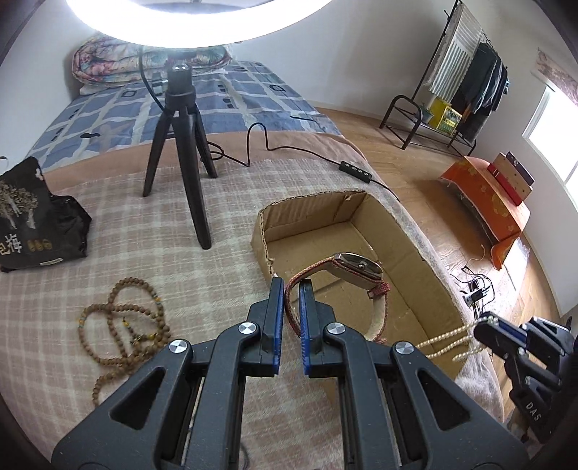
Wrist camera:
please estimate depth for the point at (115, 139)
Approximately 35.3 cm.
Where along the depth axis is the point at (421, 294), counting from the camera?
About 23.8 cm from the camera.
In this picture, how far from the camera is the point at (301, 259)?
Estimated at 26.5 cm.
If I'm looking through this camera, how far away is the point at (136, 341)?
15.6 cm from the camera.
